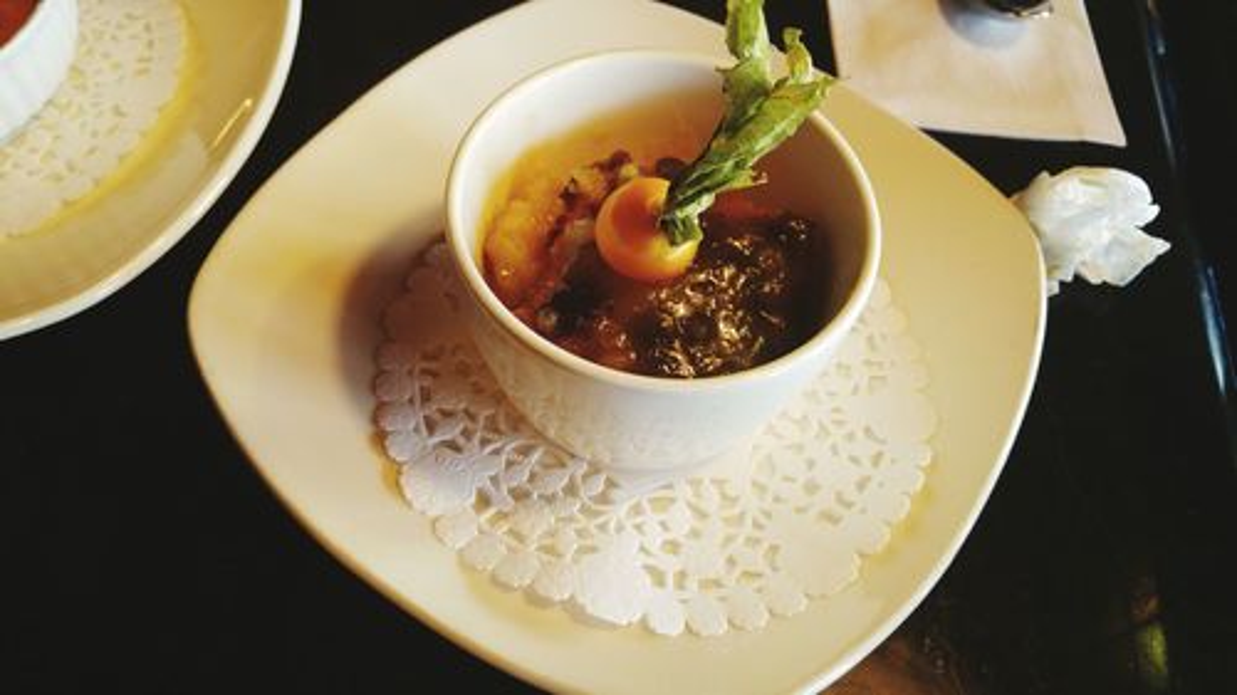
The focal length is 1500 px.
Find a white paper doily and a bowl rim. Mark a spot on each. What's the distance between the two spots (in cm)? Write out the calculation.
White paper doily: at (676, 525), depth ≈ 32.0 cm
Bowl rim: at (609, 372), depth ≈ 28.5 cm
Difference in the image plane ≈ 3.6 cm
Depth difference = 32.0 − 28.5 = 3.5 cm
Straight-line distance = √(difference in the image plane² + depth difference²) = √(3.6² + 3.5²) = 5.0 cm
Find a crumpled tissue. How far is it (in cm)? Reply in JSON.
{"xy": [1092, 223], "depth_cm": 38.2}
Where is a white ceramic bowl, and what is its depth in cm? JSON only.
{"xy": [629, 399], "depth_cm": 28.8}
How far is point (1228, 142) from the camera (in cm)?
51.4
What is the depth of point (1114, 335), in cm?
40.7
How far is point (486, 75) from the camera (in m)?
0.38
